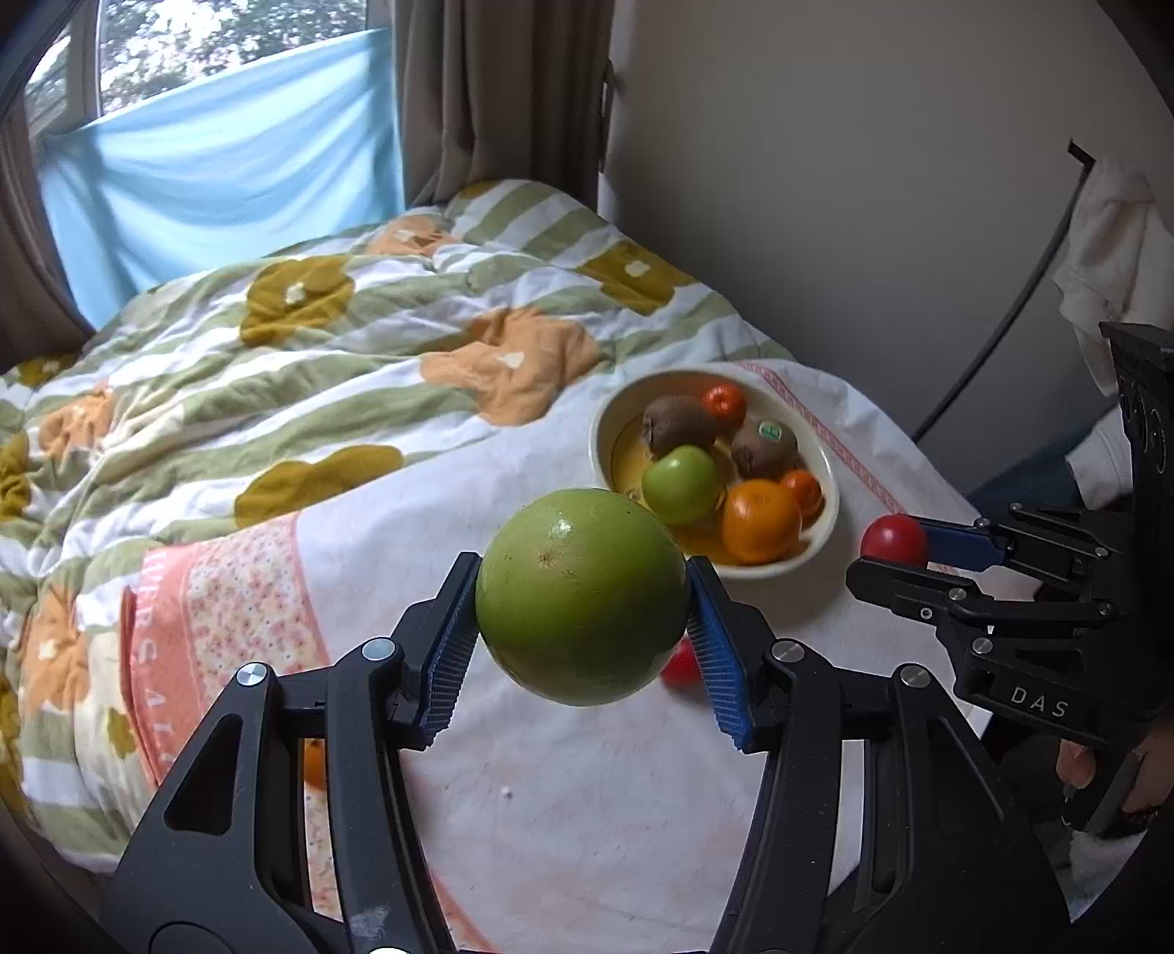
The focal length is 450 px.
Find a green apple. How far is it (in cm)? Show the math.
Pixel: (682, 485)
Opposite edges: (663, 457), (704, 517)
Span in pixels = sqrt((704 - 663)^2 + (517 - 457)^2) = 73 px
Real span ≈ 4.8 cm
Distance from the camera = focal length * real span / span in pixels = 450 * 4.8 / 73 = 29.6 cm
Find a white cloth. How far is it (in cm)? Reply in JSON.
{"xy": [572, 829], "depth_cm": 18.0}
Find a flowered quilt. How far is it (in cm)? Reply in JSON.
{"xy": [250, 392], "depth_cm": 56.8}
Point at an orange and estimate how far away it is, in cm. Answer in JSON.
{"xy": [760, 514], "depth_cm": 27.0}
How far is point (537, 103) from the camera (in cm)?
99.6
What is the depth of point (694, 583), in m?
0.103
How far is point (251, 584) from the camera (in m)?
0.242
